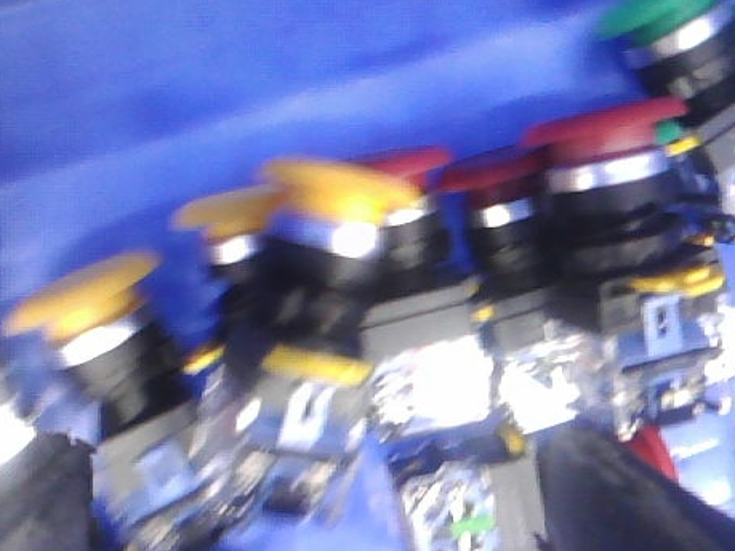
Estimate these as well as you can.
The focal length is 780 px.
How much is the width of the yellow cap at [95, 297] in mm? Roughly is fine. Digits only.
Answer:
14
